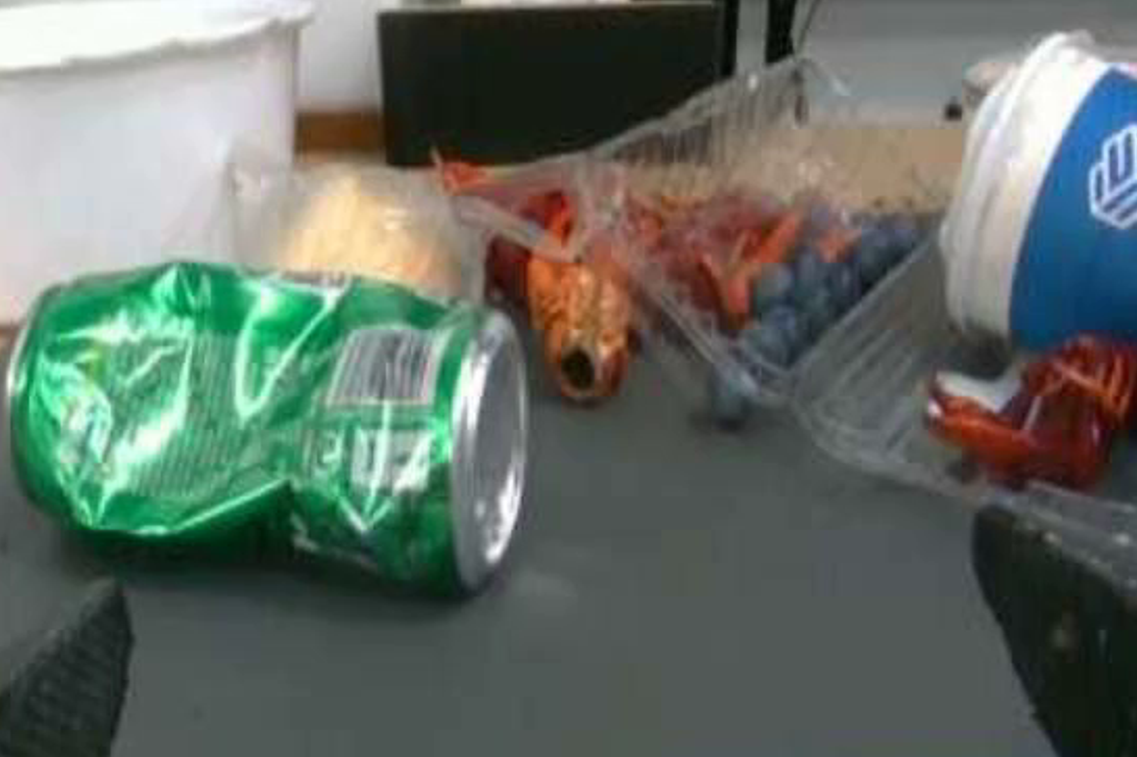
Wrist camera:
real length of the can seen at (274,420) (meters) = 0.145
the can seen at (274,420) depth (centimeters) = 27.6
